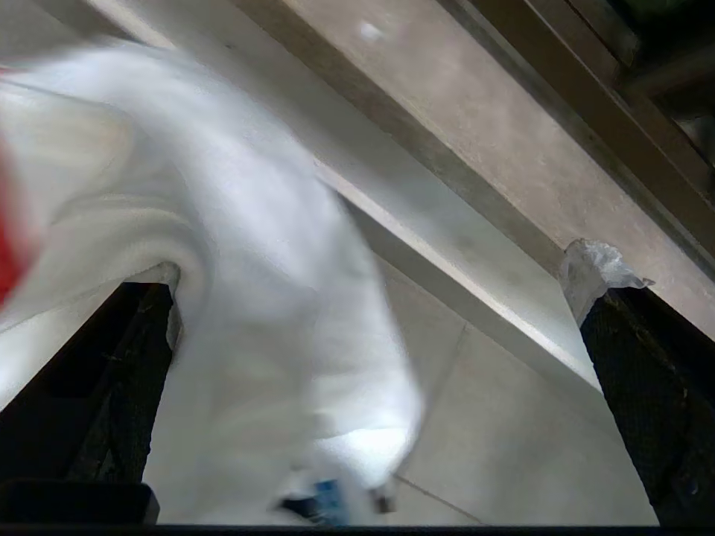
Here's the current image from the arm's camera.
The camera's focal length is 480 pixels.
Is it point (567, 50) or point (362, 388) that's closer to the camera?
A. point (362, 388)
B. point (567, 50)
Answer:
A
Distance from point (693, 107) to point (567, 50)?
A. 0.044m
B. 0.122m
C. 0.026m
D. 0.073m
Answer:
B
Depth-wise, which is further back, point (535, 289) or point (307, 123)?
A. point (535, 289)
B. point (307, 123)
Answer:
A
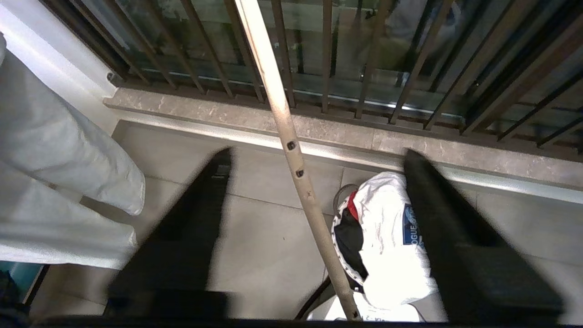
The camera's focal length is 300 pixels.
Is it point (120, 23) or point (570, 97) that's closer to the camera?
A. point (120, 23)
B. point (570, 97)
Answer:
B
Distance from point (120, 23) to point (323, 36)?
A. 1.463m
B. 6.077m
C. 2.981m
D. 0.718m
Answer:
D
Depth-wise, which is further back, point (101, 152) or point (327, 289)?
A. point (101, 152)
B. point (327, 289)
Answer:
B
